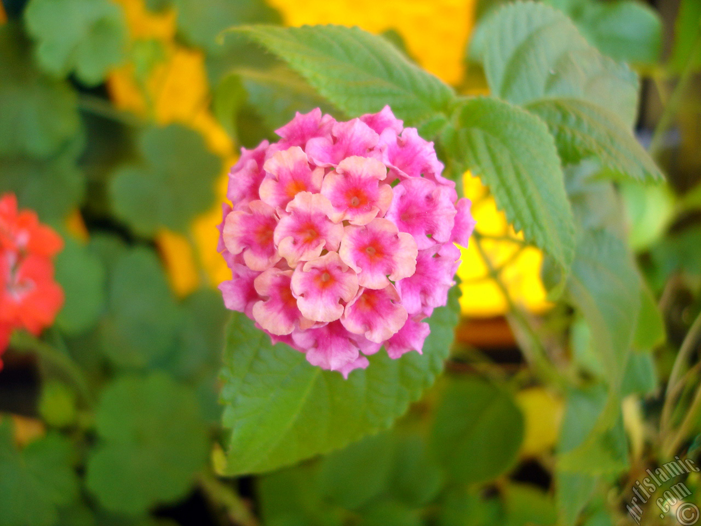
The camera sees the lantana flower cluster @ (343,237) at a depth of 3.6 inches.
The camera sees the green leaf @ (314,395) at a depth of 4.2 inches.
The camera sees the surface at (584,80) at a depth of 4.9 inches.
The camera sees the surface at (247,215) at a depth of 3.8 inches.
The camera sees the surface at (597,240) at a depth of 5.0 inches.
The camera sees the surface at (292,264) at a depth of 3.6 inches.
